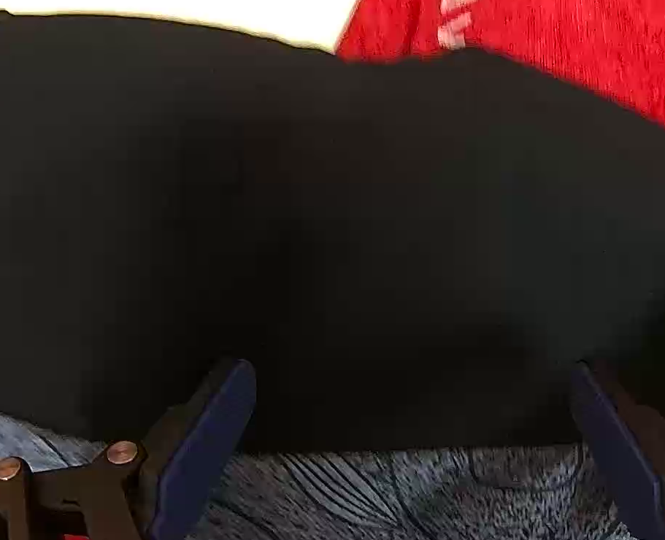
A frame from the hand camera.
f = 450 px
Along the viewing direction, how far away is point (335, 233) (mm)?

That's 135 millimetres.

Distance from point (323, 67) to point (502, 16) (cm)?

13.9 centimetres

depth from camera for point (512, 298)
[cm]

About 12.9 centimetres from the camera.

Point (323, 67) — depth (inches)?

That's 6.1 inches.

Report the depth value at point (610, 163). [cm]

It's roughly 14.1 centimetres from the lens.

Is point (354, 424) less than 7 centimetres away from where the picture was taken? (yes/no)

no

